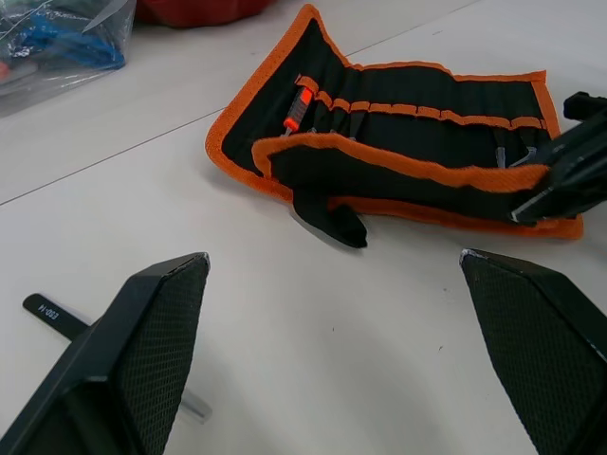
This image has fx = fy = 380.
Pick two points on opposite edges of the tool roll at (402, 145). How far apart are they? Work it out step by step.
Real size ≈ 16.7 cm
Opposite edges: (234, 98), (537, 184)
Size in pixels = √((537 − 234)² + (184 − 98)²) = 315 px
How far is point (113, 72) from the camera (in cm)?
34.2
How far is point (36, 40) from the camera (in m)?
0.299
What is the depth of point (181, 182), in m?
0.233
